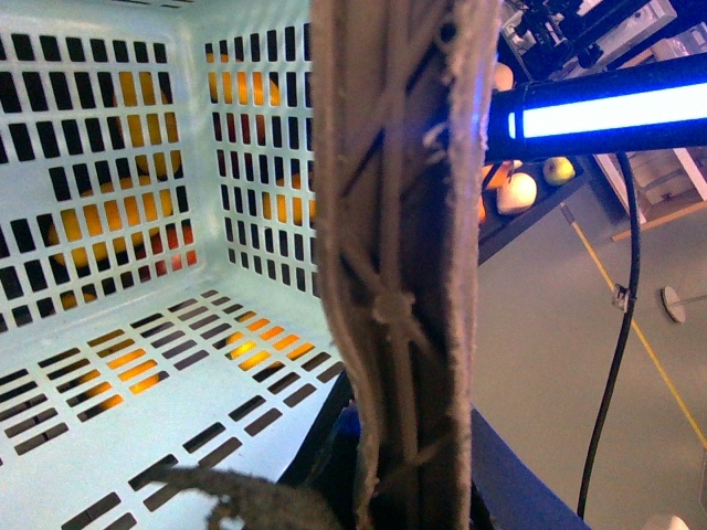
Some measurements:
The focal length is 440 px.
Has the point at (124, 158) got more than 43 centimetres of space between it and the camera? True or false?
False
